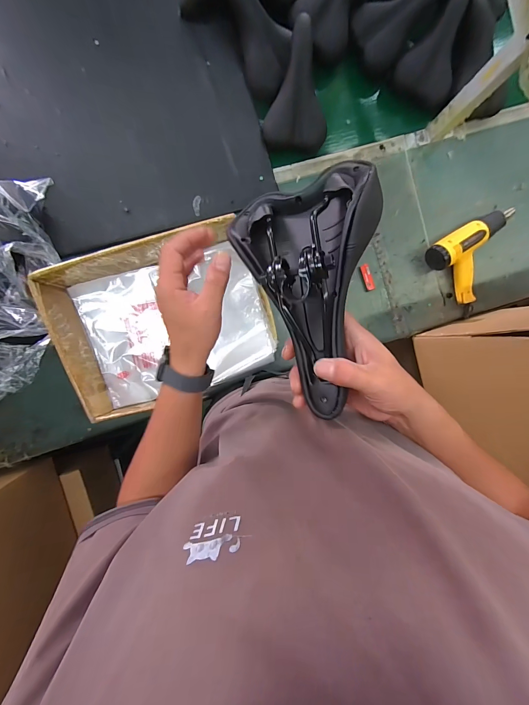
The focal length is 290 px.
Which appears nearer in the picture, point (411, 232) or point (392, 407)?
point (392, 407)

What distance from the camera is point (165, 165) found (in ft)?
2.420

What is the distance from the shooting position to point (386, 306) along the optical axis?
0.837 metres

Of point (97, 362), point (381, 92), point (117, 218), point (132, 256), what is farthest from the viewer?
point (381, 92)

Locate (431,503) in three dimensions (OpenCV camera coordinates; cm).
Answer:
(13.1, 11.8, 22.8)

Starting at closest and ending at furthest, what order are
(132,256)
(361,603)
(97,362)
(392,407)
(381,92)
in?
(361,603)
(392,407)
(132,256)
(97,362)
(381,92)

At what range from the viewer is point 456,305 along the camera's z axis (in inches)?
33.66

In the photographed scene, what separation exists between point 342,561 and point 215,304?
25.1 cm

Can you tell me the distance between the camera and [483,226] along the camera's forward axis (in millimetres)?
781

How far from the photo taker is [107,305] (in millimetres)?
665

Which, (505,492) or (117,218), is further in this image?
(117,218)

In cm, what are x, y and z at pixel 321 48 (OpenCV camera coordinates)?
(15.3, -80.9, 77.6)

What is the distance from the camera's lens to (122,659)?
176 mm

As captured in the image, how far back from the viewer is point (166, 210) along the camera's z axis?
0.757 meters

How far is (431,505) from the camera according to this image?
0.226 metres

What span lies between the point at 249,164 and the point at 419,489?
81.3 cm

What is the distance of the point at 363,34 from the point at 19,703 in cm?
121.5

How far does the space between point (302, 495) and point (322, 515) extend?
0.95 inches

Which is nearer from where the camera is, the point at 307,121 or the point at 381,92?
the point at 307,121

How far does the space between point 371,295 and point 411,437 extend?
570mm

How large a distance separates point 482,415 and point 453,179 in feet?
2.227

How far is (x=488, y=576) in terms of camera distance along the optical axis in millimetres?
177

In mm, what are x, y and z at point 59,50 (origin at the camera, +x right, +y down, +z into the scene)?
(-490, -723, 699)
